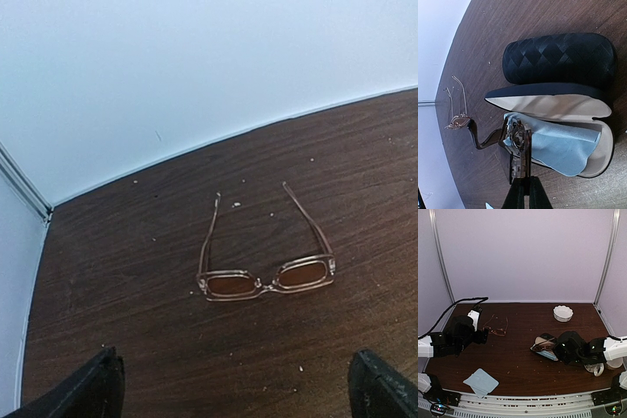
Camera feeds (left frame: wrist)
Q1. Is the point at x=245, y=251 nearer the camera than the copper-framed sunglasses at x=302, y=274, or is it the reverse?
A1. the copper-framed sunglasses at x=302, y=274

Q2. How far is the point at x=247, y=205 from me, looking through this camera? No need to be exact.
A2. 40 centimetres

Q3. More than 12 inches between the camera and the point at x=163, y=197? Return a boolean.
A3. true

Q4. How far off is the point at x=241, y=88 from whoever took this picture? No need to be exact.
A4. 50 centimetres

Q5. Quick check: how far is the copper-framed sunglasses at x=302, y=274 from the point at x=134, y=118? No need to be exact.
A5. 40 centimetres

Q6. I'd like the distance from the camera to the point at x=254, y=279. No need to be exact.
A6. 29 centimetres

